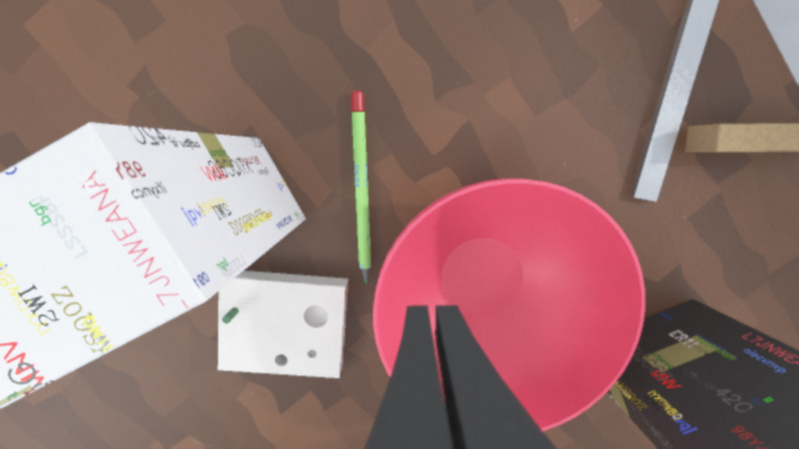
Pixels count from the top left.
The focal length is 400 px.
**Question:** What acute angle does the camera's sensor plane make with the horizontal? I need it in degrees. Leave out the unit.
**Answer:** 11

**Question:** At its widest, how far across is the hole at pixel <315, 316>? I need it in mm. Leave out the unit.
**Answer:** 16

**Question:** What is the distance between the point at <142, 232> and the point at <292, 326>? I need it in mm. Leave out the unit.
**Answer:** 164

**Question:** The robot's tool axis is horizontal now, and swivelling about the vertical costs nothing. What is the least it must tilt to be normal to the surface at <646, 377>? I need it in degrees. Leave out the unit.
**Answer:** 0

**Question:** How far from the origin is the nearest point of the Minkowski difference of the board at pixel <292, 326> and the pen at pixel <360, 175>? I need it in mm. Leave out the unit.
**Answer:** 11

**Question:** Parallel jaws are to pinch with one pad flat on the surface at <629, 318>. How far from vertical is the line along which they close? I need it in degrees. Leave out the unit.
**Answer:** 86

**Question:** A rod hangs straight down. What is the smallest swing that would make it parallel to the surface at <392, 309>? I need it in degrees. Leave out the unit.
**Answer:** 30

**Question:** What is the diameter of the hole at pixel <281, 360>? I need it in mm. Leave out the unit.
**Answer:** 9

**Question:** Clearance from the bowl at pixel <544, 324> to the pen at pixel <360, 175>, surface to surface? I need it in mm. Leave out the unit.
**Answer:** 27

